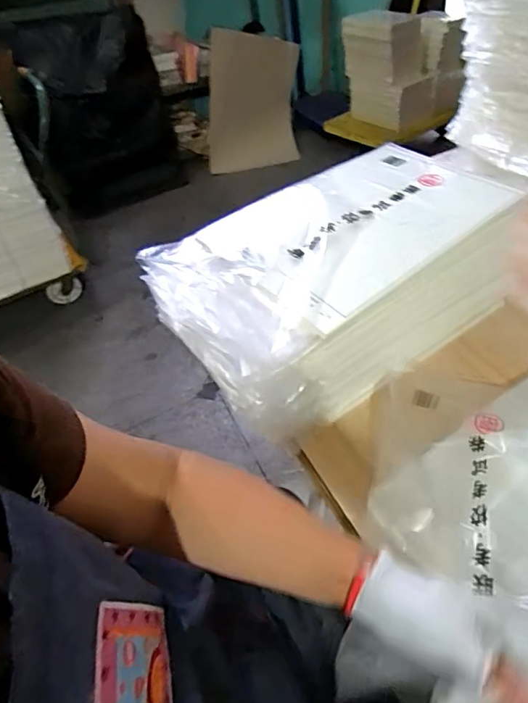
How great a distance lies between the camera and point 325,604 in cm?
39.6

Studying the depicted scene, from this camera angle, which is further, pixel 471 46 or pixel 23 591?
pixel 471 46

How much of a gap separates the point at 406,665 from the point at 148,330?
6.295 feet

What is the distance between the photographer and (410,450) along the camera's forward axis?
2.016 ft

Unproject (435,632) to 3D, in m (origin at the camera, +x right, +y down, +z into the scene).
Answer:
(0.119, 0.188, 0.335)

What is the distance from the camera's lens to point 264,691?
0.489 meters

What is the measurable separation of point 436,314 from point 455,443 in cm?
19.5

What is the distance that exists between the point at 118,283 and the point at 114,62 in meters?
1.044

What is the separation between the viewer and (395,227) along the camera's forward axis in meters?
0.610

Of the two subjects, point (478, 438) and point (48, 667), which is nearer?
point (48, 667)

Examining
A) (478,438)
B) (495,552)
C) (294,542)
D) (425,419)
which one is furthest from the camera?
(425,419)

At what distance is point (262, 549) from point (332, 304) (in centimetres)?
25.5

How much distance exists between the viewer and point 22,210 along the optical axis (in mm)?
1987

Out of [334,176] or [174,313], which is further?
[334,176]

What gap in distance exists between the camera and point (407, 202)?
647 mm

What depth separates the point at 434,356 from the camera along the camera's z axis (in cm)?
73.6

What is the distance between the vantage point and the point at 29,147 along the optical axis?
7.088 feet

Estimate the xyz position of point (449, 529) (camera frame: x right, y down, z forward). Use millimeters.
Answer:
(203, 187, 518)

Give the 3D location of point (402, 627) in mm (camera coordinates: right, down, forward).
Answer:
(102, 194, 356)

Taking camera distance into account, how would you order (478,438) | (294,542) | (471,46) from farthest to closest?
(471,46), (478,438), (294,542)

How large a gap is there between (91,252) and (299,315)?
221.3cm

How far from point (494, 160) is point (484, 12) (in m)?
0.290

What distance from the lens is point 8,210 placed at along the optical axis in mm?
1980
